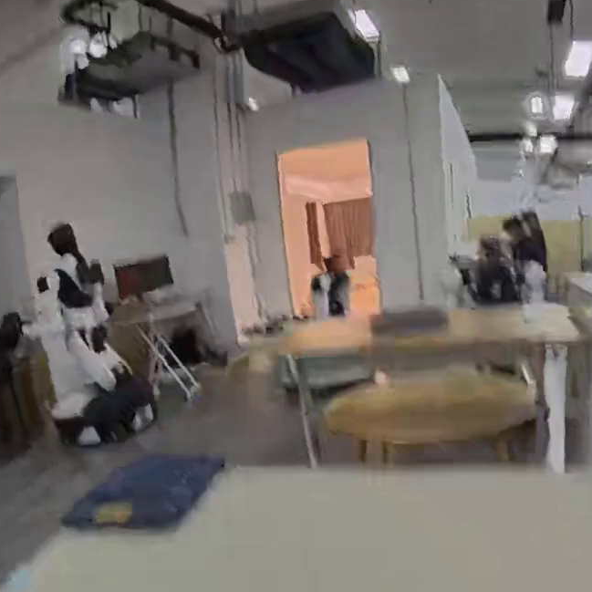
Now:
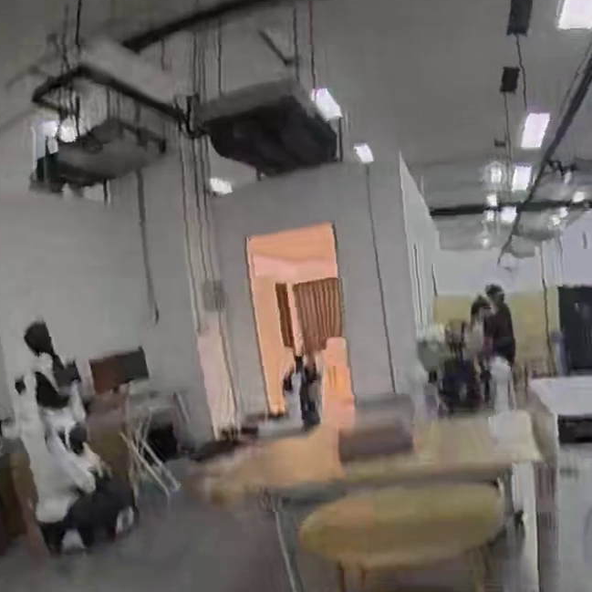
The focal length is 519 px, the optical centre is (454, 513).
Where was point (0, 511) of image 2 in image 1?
[17, 413]
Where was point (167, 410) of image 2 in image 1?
[190, 314]
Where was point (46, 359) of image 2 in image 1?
[70, 259]
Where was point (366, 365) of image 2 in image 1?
[395, 281]
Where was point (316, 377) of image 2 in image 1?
[344, 279]
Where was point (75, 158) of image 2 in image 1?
[104, 72]
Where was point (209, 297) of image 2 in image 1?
[237, 209]
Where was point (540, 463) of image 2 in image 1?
[577, 345]
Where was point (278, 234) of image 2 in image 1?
[311, 150]
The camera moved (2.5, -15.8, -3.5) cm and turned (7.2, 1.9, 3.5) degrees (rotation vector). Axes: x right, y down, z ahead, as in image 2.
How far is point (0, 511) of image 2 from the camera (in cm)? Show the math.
Same point in image 1: (17, 413)
Lens distortion: too large to triangulate
Depth by eye ≈ 325.7 cm
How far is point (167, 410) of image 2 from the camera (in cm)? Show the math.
Same point in image 1: (190, 314)
Lens distortion: too large to triangulate
Depth by eye ≈ 501.4 cm
